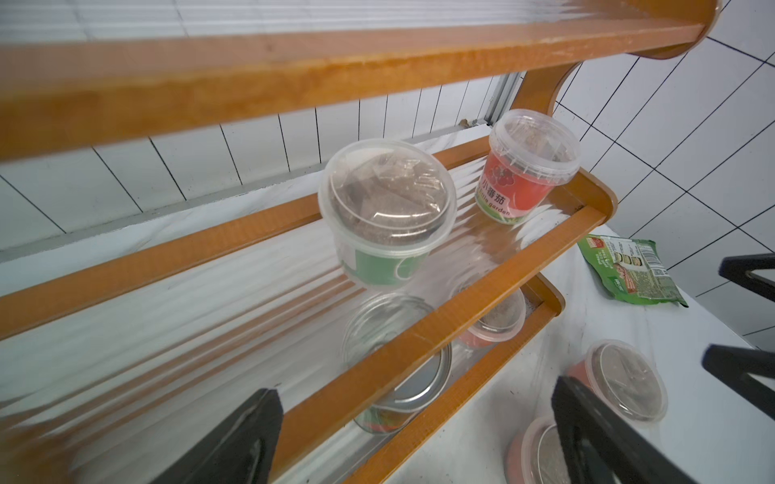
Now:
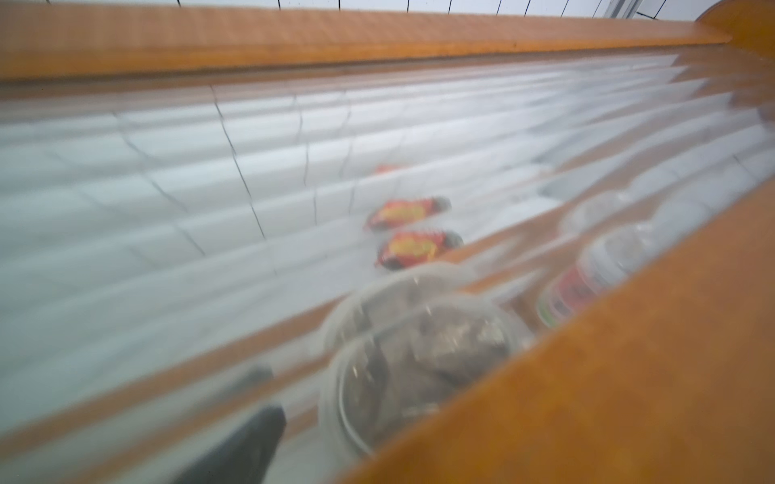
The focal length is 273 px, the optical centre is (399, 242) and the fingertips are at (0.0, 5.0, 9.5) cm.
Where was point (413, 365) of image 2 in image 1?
[378, 183]
